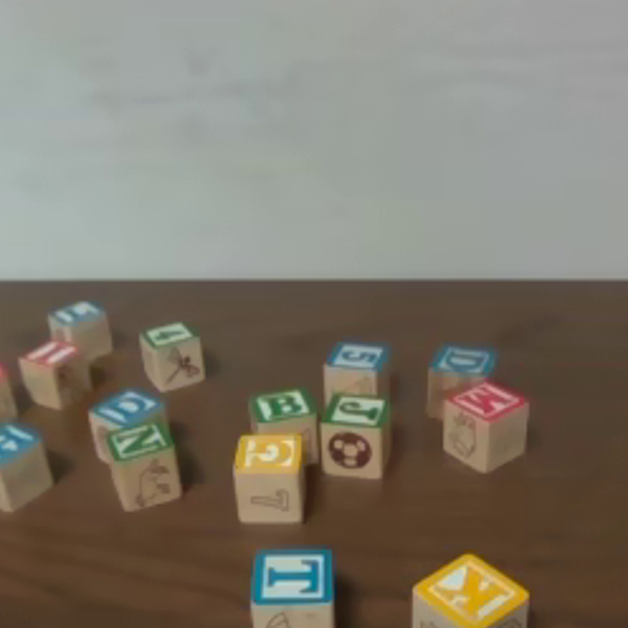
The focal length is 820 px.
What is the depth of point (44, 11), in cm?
57.5
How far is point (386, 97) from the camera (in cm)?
55.1
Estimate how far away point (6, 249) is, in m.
0.683
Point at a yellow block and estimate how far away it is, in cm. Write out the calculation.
Position in the image: (469, 591)
Edge pixels: (441, 570), (501, 615)
Apparent size = √((501 − 441)² + (615 − 570)²) = 75 px
Physical size ≈ 2.7 cm
Depth = focal length × physical size ÷ apparent size = 820 × 2.7 ÷ 75 = 29.5 cm
